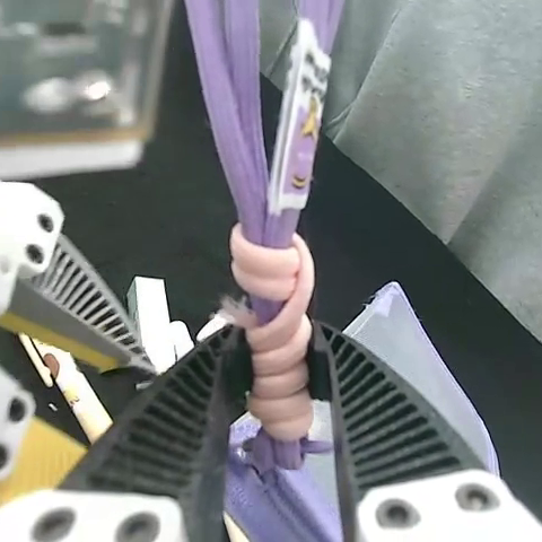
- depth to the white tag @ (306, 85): 10.2 cm
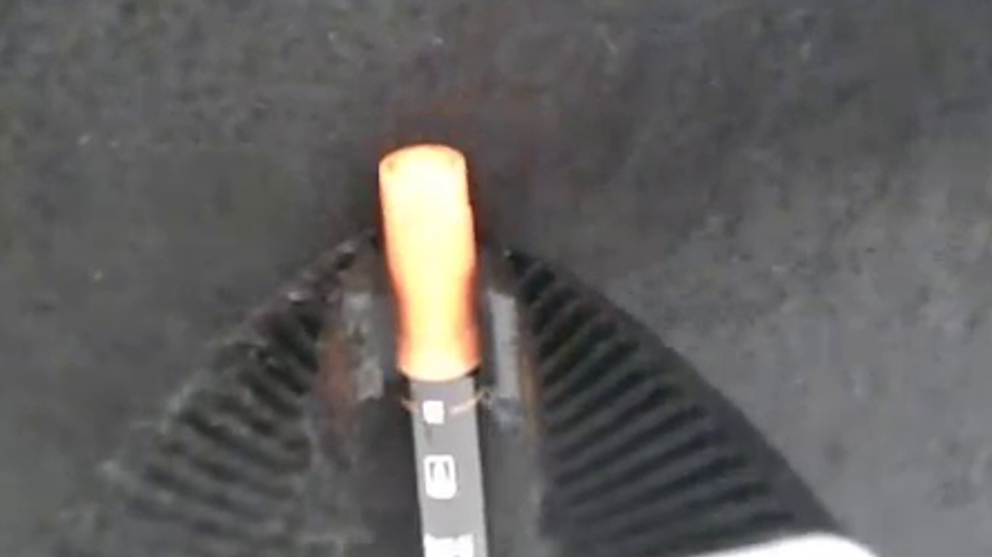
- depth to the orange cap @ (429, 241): 11.3 cm
